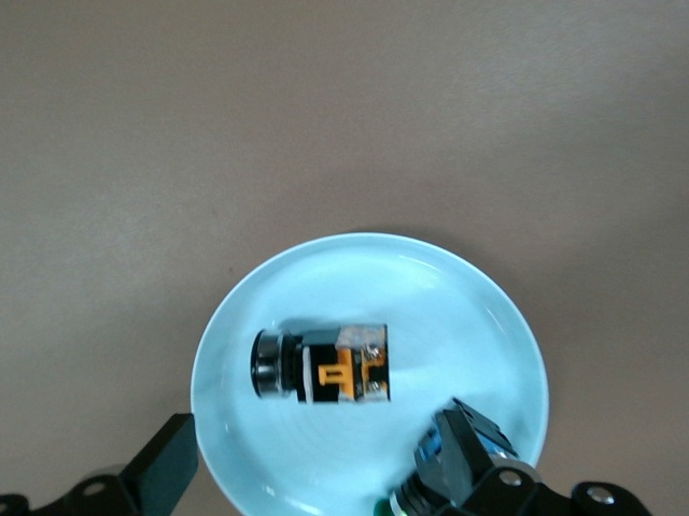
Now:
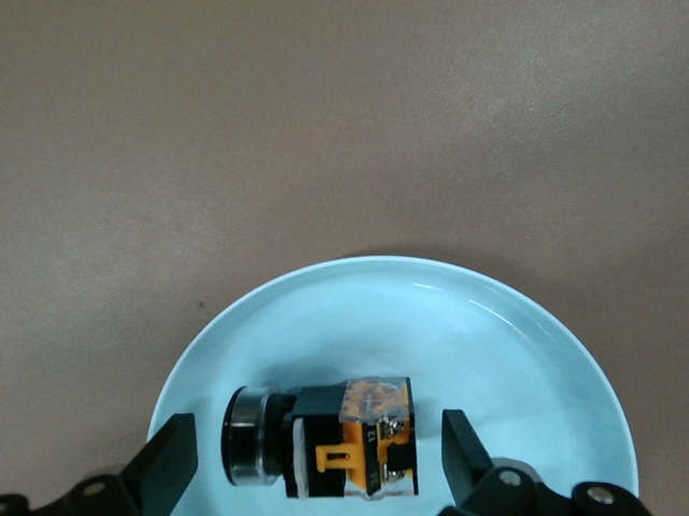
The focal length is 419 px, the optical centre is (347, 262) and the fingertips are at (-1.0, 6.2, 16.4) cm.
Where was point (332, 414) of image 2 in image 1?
[330, 344]
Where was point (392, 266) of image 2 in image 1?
[374, 241]
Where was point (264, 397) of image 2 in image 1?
[280, 336]
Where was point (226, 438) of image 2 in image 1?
[254, 363]
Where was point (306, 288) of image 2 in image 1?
[310, 257]
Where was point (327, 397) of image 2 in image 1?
[327, 334]
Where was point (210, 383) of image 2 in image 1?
[237, 331]
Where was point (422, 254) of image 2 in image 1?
[397, 232]
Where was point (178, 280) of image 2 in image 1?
[213, 251]
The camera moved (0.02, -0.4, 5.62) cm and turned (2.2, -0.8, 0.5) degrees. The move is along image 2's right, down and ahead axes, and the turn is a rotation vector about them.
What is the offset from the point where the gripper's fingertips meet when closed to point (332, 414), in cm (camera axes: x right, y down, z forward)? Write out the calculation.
Same point in image 1: (330, 344)
Lens distortion: small
Corrected for the turn = (330, 344) rotated by (-2.2, 0.8, -0.5) degrees = (337, 361)
Parallax in y = 361 - 414 = -53 px
Pixels from centre = 361 - 262 = 99 px
Depth = (focal length · move down - pixels from centre · move ahead) / parallax = (419 · (-0.4) - 99 · 5.62) / (-53) = (-167.6 - 556.38) / (-53) = -723.98 / (-53) = 13.7 cm
Right of the camera = (x - centre x) · depth / focal length = (332 - 347) · 13.7 / 419 = -0.5 cm
Down from the camera = (y - centre y) · depth / focal length = (414 - 262) · 13.7 / 419 = 5.0 cm
Offset = (right, down, depth) - fingertips = (-0.5, 5.0, 13.7) - (-1.0, 6.2, 16.4) = (0.5, -1.2, -2.7) cm
Between the fingers? maybe
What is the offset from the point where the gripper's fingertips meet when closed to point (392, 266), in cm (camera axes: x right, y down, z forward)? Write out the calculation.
Same point in image 1: (374, 241)
Lens distortion: small
Corrected for the turn = (374, 241) rotated by (-2.2, 0.8, -0.5) degrees = (380, 257)
Parallax in x = 380 - 392 = -12 px
Pixels from centre = 380 - 347 = 33 px
Depth = (focal length · move right - pixels from centre · move ahead) / parallax = (419 · 0.02 - 33 · 5.62) / (-12) = (8.38 - 185.46) / (-12) = -177.08 / (-12) = 14.8 cm
Right of the camera = (x - centre x) · depth / focal length = (392 - 347) · 14.8 / 419 = 1.6 cm
Down from the camera = (y - centre y) · depth / focal length = (266 - 262) · 14.8 / 419 = 0.1 cm
Offset = (right, down, depth) - fingertips = (1.6, 0.1, 14.8) - (-1.0, 6.2, 16.4) = (2.6, -6.1, -1.6) cm
Between the fingers? no
